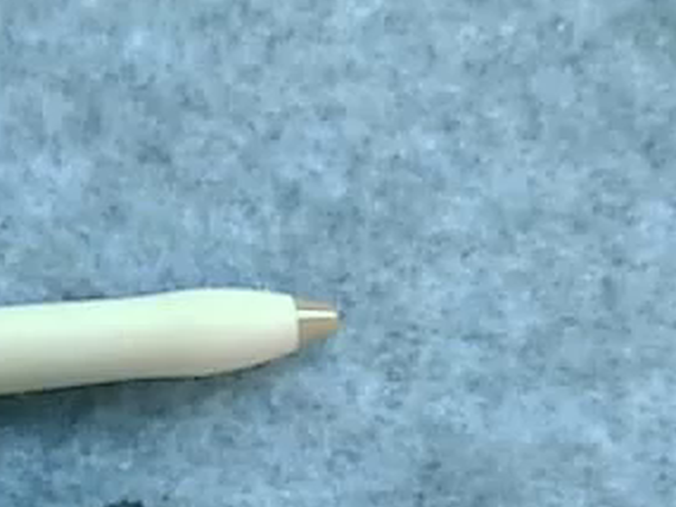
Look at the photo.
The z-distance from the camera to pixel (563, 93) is 15.8 cm.
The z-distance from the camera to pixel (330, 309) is 13.9 cm.
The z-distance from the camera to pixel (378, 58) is 15.4 cm.
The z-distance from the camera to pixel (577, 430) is 14.8 cm.
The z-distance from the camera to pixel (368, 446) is 14.2 cm.
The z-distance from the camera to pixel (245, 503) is 13.8 cm.
